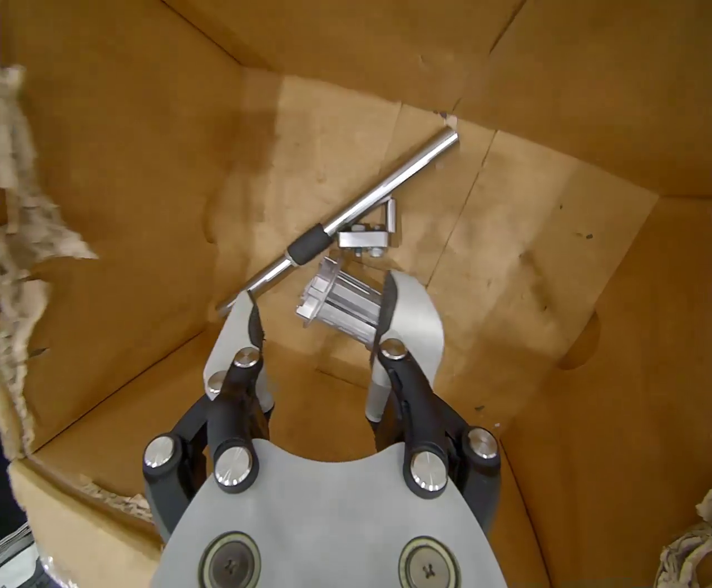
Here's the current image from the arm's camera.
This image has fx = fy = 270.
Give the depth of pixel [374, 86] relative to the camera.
15.7 centimetres
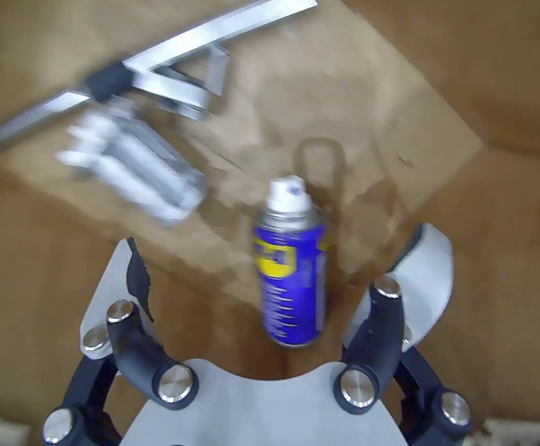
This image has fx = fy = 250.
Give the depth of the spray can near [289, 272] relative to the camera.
14.7 centimetres
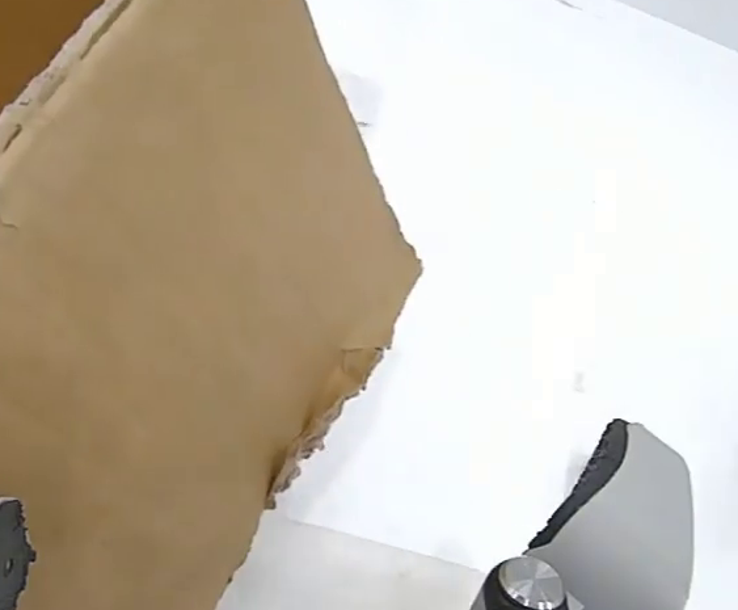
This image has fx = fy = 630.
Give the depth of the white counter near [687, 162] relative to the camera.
37.4 centimetres
